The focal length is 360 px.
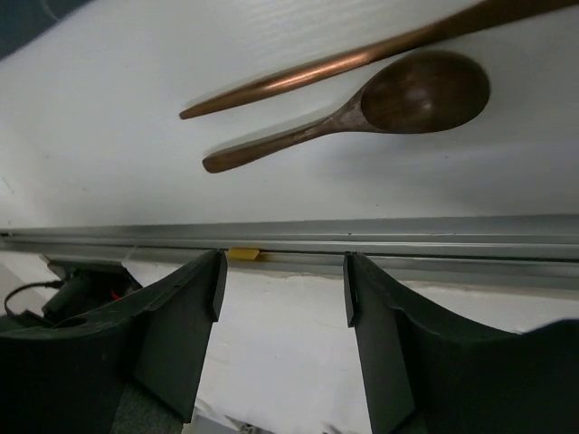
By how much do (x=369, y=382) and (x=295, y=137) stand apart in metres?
0.117

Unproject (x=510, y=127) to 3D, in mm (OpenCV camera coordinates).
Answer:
(85, -34, 140)

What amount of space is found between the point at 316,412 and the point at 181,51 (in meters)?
0.465

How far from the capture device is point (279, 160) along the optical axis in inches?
7.93

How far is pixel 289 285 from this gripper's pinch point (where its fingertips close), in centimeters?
12.7

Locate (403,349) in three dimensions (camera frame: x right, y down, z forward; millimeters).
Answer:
(22, 28, 73)

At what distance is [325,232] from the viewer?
0.757 feet

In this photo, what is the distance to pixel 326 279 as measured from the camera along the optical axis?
248 millimetres

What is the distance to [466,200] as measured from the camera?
17.1 cm

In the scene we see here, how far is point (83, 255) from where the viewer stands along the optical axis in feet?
1.395

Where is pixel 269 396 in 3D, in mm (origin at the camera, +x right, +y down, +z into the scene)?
(-41, 262, 508)

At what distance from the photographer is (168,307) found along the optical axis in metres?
0.092

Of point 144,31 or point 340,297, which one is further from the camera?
point 340,297

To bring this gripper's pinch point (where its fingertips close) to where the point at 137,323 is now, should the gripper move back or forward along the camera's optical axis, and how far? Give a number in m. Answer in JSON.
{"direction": "back", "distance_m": 0.073}

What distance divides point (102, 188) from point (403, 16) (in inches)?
10.92

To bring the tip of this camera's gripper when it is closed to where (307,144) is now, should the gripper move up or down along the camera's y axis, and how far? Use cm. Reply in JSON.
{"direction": "up", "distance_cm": 5.6}

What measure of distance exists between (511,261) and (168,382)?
176 mm

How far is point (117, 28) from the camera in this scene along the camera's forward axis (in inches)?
7.22

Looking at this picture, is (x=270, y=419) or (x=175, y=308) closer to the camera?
(x=175, y=308)

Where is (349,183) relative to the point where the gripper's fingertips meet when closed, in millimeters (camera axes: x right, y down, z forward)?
(34, -36, 43)

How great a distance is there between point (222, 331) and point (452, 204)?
12.32 inches

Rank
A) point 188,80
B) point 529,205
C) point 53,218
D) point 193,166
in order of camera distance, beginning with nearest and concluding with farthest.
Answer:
point 529,205 → point 188,80 → point 193,166 → point 53,218

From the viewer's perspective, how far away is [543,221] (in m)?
0.162

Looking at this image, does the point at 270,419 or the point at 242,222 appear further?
the point at 270,419

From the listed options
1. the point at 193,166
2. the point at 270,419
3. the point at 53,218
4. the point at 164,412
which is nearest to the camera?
the point at 164,412

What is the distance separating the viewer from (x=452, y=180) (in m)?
0.166

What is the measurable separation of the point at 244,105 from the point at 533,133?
131 mm
